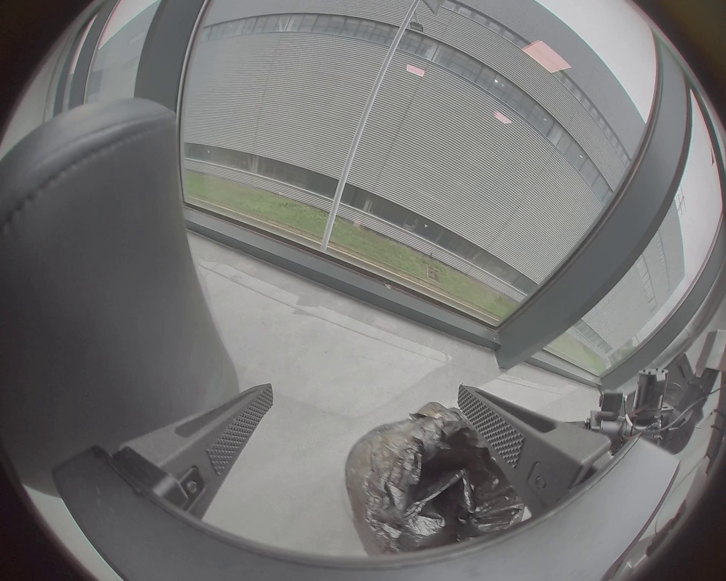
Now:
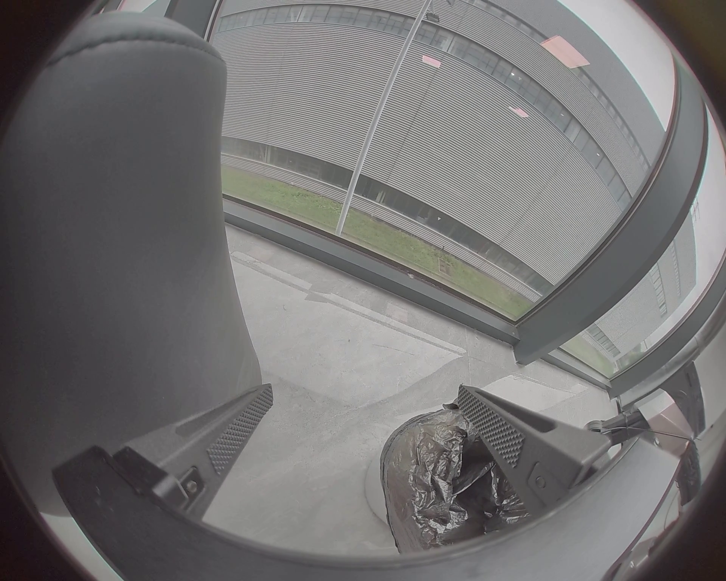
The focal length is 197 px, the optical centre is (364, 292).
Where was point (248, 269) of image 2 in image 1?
[231, 283]
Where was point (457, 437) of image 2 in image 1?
[415, 448]
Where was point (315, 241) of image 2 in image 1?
[296, 254]
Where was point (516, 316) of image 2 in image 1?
[499, 321]
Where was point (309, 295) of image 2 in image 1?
[288, 308]
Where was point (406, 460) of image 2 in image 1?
[364, 468]
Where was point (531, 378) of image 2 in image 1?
[517, 381]
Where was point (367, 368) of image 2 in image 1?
[344, 379]
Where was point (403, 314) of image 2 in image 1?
[382, 324]
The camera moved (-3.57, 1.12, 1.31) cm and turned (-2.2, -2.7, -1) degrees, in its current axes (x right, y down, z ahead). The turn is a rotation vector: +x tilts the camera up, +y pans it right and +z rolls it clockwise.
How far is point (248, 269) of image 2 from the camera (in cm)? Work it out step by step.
In image 1: (231, 283)
Lens distortion: too large to triangulate
Depth ≈ 49.1 cm
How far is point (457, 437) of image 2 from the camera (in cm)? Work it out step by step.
In image 1: (415, 448)
Lens distortion: too large to triangulate
Depth ≈ 16.3 cm
